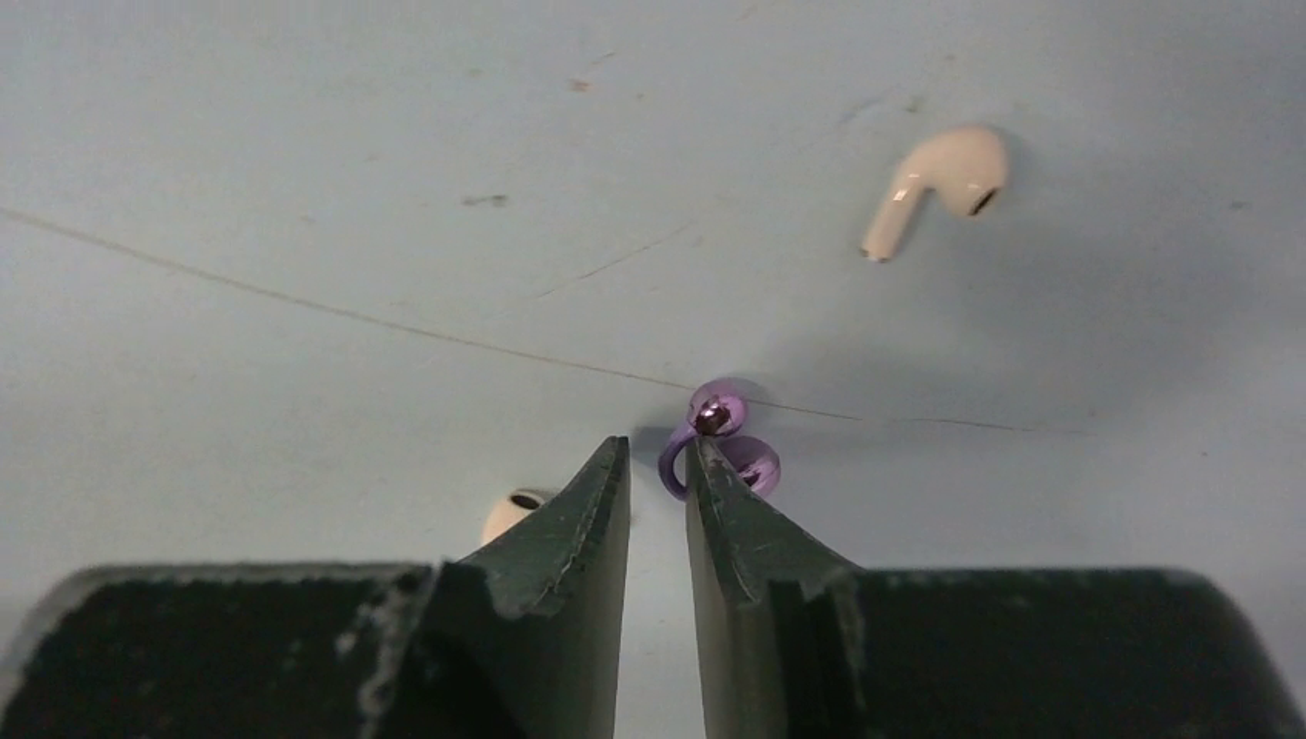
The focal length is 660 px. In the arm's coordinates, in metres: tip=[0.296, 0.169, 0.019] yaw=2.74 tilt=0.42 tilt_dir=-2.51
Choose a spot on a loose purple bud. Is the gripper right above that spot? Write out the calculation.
Loose purple bud: pixel (755, 462)
Going straight down, the gripper lands at: (650, 432)
Gap right in the picture ≈ 0.025 m
Gap up in the picture ≈ -0.010 m
Picture right, in the arm's axes = (cos(yaw), sin(yaw)) = (cos(2.74), sin(2.74)) = (-0.920, 0.391)
Picture up, in the arm's axes = (-sin(yaw), cos(yaw)) = (-0.391, -0.920)
Move = gap right × picture right + gap up × picture up = 0.025 × (-0.920, 0.391) + (-0.010) × (-0.391, -0.920) = (-0.019, 0.019) m
Goal = tip + move = (0.296, 0.169) + (-0.019, 0.019) = (0.277, 0.188) m
Length of the move = √((-0.019)² + 0.019²) = 0.027 m
Lined up (within 0.02 m)? 0.027 ≥ 0.02, so no
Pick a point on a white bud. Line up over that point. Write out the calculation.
White bud: pixel (935, 183)
Going straight down, the gripper lands at: (650, 432)
Gap right in the picture ≈ 0.054 m
Gap up in the picture ≈ 0.058 m
Picture right, in the arm's axes = (cos(yaw), sin(yaw)) = (cos(2.74), sin(2.74)) = (-0.920, 0.391)
Picture up, in the arm's axes = (-sin(yaw), cos(yaw)) = (-0.391, -0.920)
Move = gap right × picture right + gap up × picture up = 0.054 × (-0.920, 0.391) + 0.058 × (-0.391, -0.920) = (-0.072, -0.032) m
Goal = tip + move = (0.296, 0.169) + (-0.072, -0.032) = (0.224, 0.137) m
Length of the move = √((-0.072)² + (-0.032)²) = 0.079 m
Lined up already (within 0.02 m)? 0.079 ≥ 0.02, so no
